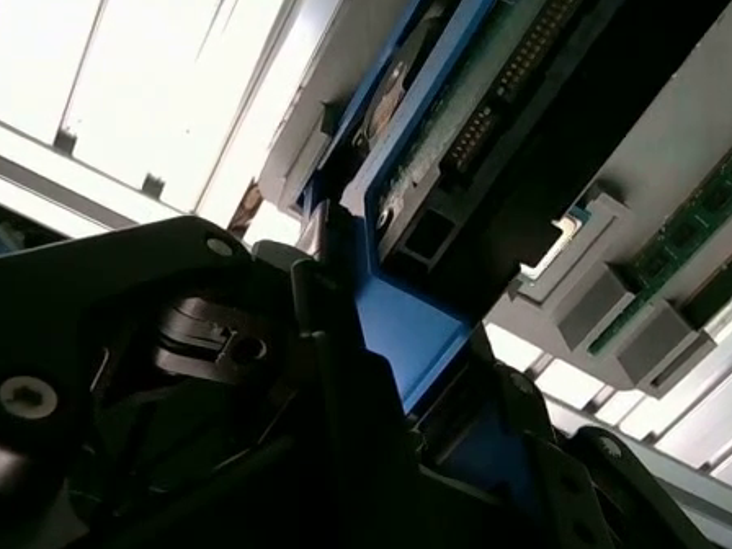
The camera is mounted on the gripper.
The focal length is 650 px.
**closest to cam between the spot at pixel x=247, y=335 and the spot at pixel x=670, y=384?**
Looks like the spot at pixel x=247, y=335.

**closest to cam between the spot at pixel x=100, y=221 and the spot at pixel x=468, y=208?**
Looks like the spot at pixel x=468, y=208.

**closest to cam between the spot at pixel x=13, y=193 and the spot at pixel x=49, y=402?**
Looks like the spot at pixel x=49, y=402.

**Compute the depth of the spot at pixel x=213, y=23 in camera coordinates. Answer in inches.**
Its depth is about 10 inches.

**Give an estimate of the distance between the spot at pixel x=213, y=23 and the spot at pixel x=247, y=335. Answer in inches.**
I'd say 7 inches.

